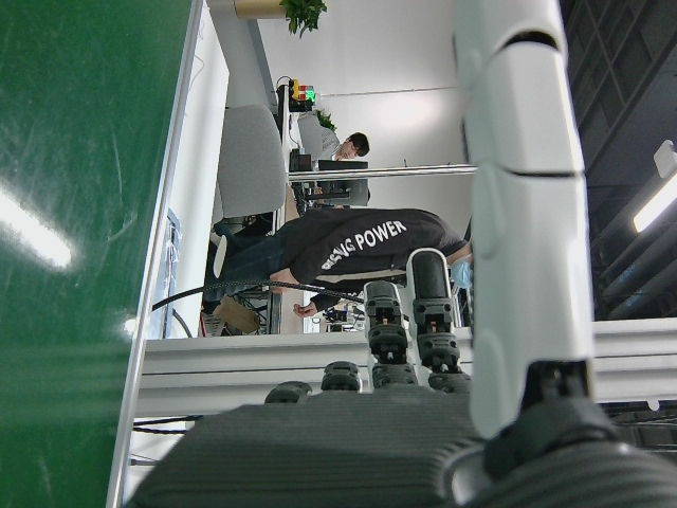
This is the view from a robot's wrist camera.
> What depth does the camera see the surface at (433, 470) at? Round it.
The camera is 0.07 m from the surface at (433, 470).
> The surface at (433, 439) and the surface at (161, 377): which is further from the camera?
My answer is the surface at (161, 377).
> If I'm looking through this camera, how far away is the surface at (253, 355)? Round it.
The surface at (253, 355) sits about 0.37 m away.
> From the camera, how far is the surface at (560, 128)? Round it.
Close to 0.07 m.
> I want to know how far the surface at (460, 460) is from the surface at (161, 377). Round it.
Around 0.33 m.
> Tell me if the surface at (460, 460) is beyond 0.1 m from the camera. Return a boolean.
false
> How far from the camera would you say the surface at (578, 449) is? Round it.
The camera is 0.06 m from the surface at (578, 449).
